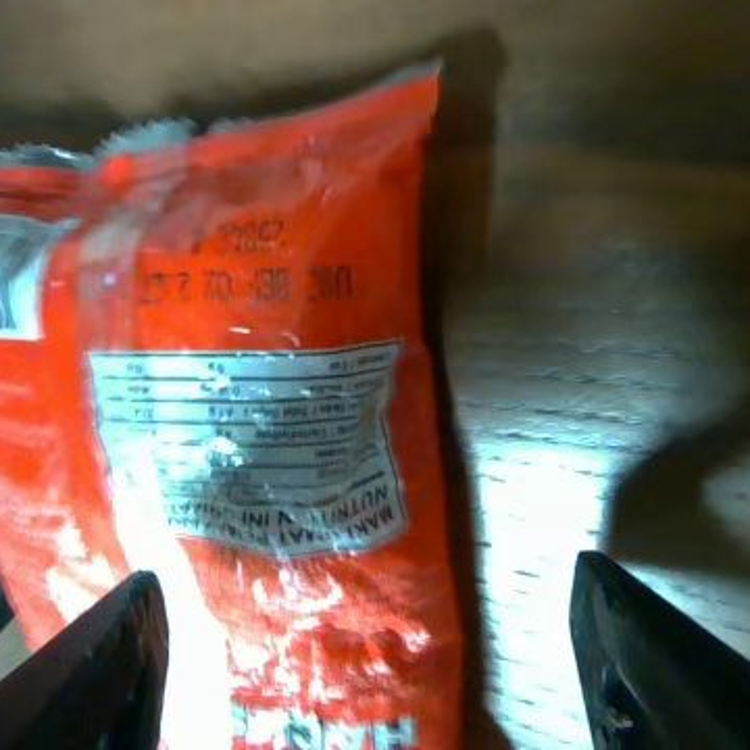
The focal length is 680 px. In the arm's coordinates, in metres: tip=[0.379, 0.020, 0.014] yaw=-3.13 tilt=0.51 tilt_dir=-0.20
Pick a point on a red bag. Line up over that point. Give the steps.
Red bag: at (188, 405)
Where the gripper would land: (368, 599)
Offset right in the image ≈ -0.022 m
Offset up in the image ≈ 0.029 m
Image right, in the arm's axes = (cos(yaw), sin(yaw)) = (cos(-3.13), sin(-3.13)) = (-1.000, -0.012)
Image up, in the arm's axes = (-sin(yaw), cos(yaw)) = (0.012, -1.000)
Move = offset right × image right + offset up × image up = -0.022 × (-1.000, -0.012) + 0.029 × (0.012, -1.000) = (0.022, -0.029) m
New position = tip + move = (0.379, 0.020) + (0.022, -0.029) = (0.401, -0.009) m
Length of the move = √(0.022² + (-0.029)²) = 0.036 m
Lined up before moving (within 0.02 m)? 0.036 ≥ 0.02, so no
